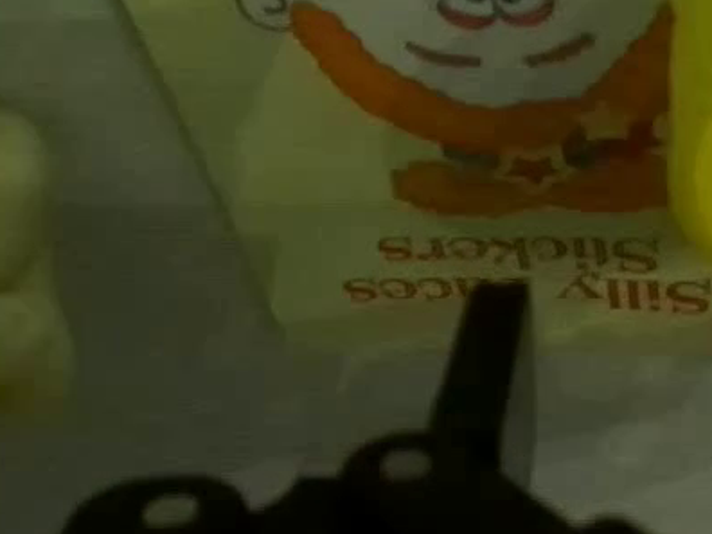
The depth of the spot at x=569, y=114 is 195 millimeters.
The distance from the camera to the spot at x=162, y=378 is 288 millimeters.
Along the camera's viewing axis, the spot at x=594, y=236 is 222 millimeters out.
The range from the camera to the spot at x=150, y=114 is 216 millimeters.
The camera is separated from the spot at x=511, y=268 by 234 millimeters.
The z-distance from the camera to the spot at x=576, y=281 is 234 millimeters.
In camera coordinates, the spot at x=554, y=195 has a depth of 213 millimeters.
